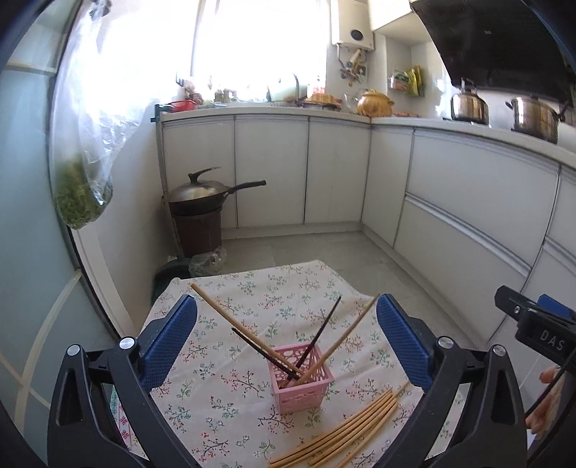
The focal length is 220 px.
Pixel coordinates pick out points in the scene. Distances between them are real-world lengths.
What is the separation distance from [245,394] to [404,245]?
1017 millimetres

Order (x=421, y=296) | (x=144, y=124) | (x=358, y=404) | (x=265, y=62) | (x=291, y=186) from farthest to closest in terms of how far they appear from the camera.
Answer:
(x=265, y=62) > (x=291, y=186) > (x=421, y=296) > (x=144, y=124) > (x=358, y=404)

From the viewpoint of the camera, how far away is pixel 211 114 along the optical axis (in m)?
0.98

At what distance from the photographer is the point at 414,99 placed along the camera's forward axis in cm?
131.2

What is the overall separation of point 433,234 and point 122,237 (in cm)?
121.3

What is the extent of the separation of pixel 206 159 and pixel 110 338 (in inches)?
38.70

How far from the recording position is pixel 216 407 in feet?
0.87

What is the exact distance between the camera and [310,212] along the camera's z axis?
1361 mm

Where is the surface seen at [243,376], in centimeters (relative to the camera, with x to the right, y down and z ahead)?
(-7.9, 24.8, 33.0)

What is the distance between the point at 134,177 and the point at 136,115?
1.858 ft

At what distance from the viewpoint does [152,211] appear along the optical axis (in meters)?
0.90

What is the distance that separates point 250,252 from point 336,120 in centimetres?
90.0

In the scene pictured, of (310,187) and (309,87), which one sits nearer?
(310,187)

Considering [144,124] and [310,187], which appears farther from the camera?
[310,187]

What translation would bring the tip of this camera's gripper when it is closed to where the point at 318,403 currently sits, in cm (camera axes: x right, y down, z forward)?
(4.7, 22.9, 14.3)

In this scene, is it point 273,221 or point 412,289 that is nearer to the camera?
point 412,289

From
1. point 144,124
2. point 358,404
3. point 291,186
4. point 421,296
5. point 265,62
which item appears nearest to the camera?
point 358,404

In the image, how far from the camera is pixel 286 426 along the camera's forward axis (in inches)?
9.76

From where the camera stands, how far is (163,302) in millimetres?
487

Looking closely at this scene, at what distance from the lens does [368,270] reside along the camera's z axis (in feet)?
3.62

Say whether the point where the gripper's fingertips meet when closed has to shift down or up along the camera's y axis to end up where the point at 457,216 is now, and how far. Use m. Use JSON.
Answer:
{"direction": "up", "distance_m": 0.111}

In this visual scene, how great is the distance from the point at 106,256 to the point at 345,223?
1.34 m

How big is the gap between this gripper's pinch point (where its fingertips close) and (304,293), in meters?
0.42

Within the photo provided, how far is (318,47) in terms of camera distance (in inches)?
55.29

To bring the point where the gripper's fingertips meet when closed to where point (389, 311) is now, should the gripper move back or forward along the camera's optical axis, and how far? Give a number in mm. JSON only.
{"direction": "back", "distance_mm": 33}

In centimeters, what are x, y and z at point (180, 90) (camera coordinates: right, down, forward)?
(-76.6, -103.3, 118.9)

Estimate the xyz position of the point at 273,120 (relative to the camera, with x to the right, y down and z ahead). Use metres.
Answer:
(-0.082, -0.615, 1.072)
